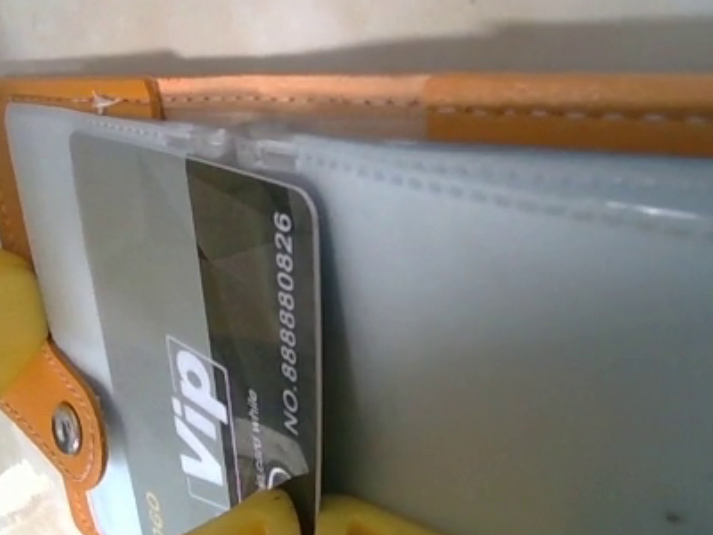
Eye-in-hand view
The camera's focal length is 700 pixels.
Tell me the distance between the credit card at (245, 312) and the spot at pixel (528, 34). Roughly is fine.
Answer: 2 inches.
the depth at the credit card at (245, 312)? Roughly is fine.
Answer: 3 inches.
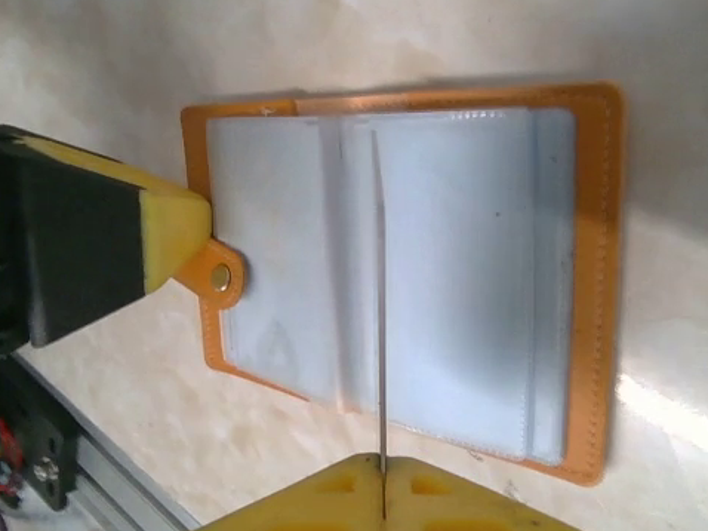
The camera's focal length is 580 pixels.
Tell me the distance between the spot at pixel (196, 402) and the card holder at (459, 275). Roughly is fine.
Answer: 6 inches.
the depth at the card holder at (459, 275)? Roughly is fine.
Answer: 6 inches.
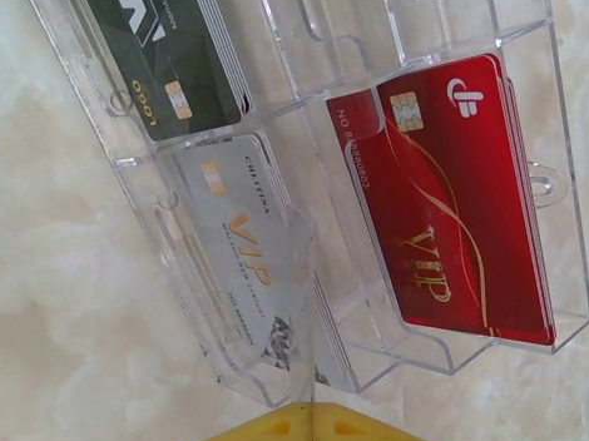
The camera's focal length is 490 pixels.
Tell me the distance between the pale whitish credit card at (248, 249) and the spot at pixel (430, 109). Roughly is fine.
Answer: 3 inches.
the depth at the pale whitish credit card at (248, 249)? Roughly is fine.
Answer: 6 inches.
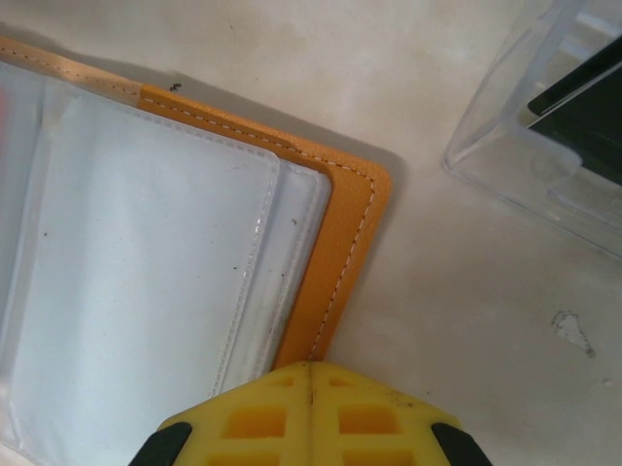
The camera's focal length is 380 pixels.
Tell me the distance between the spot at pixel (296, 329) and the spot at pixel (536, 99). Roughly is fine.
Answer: 3 inches.
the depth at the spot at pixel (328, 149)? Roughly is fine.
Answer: 3 inches.
